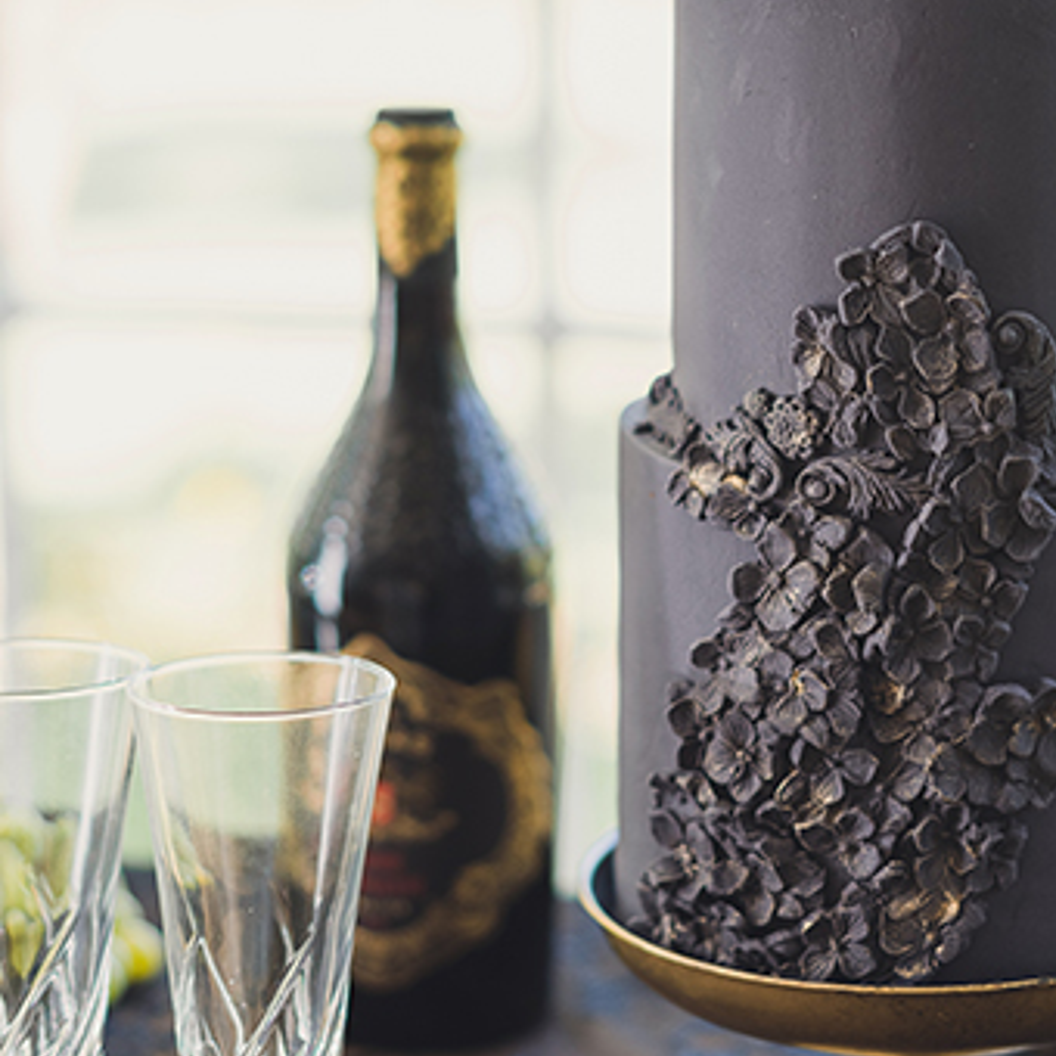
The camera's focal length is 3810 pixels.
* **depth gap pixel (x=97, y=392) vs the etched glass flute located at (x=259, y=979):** 58 cm.
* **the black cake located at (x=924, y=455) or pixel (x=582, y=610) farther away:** Pixel (x=582, y=610).
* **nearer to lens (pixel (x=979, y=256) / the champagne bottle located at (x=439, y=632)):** Pixel (x=979, y=256).
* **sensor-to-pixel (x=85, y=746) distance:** 103 cm.
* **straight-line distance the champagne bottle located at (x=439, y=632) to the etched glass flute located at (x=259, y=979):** 23 cm.
